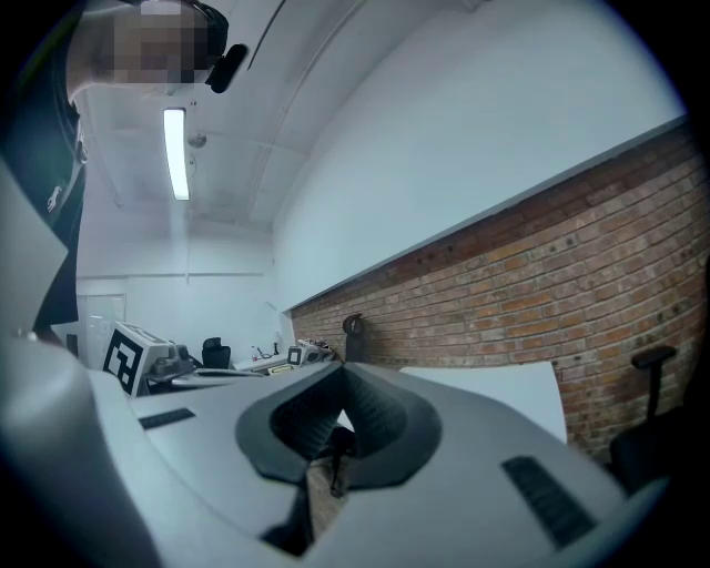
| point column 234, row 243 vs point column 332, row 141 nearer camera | point column 332, row 141 |
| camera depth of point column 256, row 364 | 162 centimeters |
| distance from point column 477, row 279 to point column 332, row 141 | 171 centimeters |
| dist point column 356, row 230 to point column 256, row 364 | 174 centimeters |
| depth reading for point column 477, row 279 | 66 centimeters |
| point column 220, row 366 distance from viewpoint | 162 centimeters |
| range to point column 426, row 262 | 86 centimeters |
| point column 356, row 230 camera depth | 110 centimeters |
